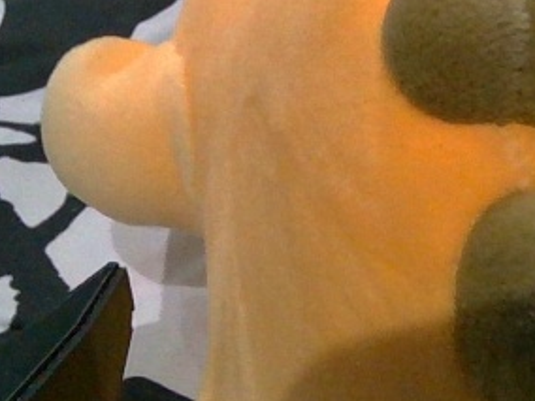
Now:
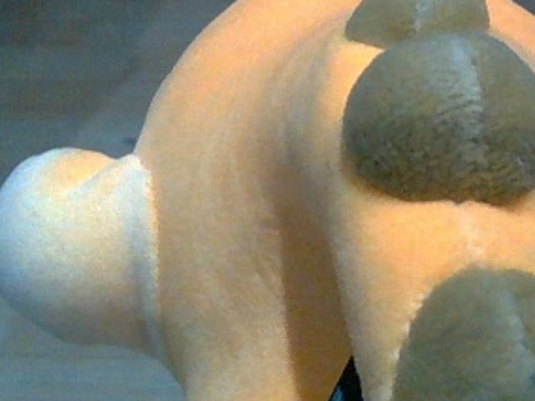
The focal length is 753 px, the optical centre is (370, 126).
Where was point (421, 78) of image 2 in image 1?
moved
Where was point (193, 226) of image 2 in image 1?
moved
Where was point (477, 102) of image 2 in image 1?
moved
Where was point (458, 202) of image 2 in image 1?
moved
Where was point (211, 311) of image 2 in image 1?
moved
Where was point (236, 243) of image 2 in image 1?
moved
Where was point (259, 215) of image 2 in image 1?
moved
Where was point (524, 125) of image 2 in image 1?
moved
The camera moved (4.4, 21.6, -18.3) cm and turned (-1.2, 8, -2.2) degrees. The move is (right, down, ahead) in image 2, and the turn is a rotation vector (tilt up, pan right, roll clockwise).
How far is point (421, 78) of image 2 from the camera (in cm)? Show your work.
Same point in image 1: it moved, so can't triangulate
Estimated depth ≈ 7.4 cm
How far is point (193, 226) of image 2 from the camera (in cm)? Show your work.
Same point in image 1: it moved, so can't triangulate
Estimated depth ≈ 13.1 cm
